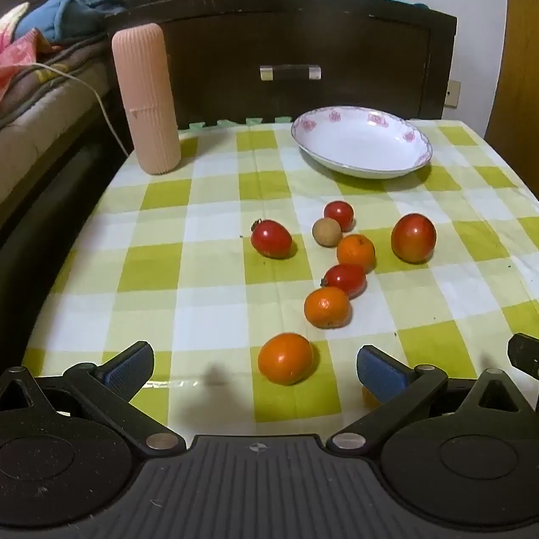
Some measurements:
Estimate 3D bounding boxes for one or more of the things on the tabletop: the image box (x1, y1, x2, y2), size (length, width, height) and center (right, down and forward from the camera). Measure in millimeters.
- red tomato: [251, 220, 292, 259]; [34, 22, 26]; [2, -23, 268] mm

